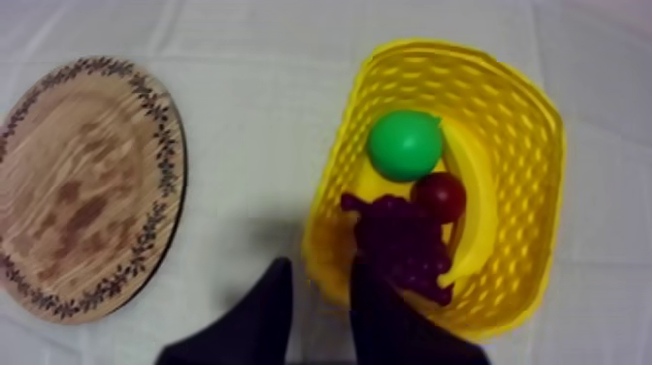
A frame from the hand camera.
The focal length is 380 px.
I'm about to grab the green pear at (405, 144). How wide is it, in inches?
2.5 in or so.
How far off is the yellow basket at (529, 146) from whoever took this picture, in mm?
305 mm or so.
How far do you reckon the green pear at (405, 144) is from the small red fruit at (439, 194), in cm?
Best guess: 5.0 cm.
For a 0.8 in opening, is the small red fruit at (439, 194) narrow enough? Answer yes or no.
no
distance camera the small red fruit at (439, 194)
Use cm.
Somewhere near 30.1 cm.
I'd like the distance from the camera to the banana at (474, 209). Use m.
Depth: 0.314 m.
